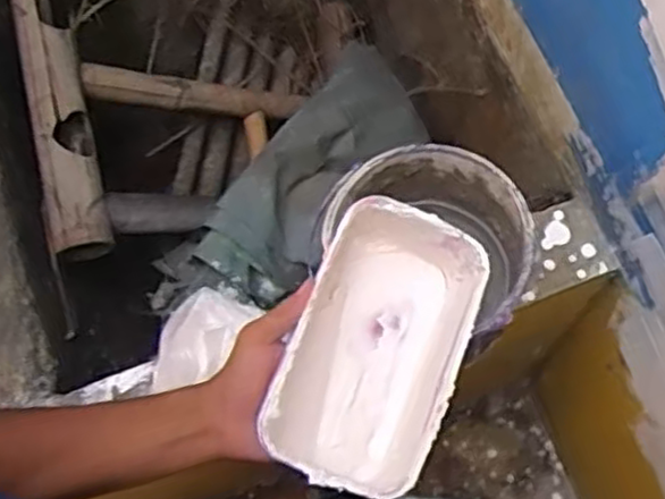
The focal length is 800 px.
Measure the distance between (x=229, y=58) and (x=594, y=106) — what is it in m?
0.849

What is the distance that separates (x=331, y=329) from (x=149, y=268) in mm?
773

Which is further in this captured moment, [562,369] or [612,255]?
[562,369]

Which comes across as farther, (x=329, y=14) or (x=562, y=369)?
(x=329, y=14)

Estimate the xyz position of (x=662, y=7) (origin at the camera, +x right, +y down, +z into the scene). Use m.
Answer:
(0.249, -0.183, 0.588)

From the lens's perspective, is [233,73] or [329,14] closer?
[233,73]

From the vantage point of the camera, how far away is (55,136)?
110.3 cm

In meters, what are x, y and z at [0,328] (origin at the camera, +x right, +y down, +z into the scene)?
(-0.374, 0.089, 0.923)

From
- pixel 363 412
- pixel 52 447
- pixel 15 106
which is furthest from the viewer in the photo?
pixel 15 106

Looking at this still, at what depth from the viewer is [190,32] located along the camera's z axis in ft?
5.592

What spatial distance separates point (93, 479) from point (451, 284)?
28.7 cm

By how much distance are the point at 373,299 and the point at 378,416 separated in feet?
0.284

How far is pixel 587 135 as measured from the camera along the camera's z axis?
2.724ft

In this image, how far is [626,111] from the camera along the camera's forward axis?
27.88 inches

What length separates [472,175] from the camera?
2.445 ft

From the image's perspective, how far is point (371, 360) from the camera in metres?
0.592

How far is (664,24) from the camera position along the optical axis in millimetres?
588

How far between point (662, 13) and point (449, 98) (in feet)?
1.963

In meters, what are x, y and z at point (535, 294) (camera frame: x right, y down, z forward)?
(0.222, 0.049, 0.864)

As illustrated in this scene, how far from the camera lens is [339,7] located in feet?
5.401

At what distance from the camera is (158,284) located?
50.15 inches

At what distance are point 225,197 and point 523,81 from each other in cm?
45.4

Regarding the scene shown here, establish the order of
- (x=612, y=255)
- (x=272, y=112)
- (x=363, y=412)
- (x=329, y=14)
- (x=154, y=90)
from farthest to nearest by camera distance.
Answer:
(x=329, y=14) > (x=272, y=112) > (x=154, y=90) > (x=612, y=255) > (x=363, y=412)
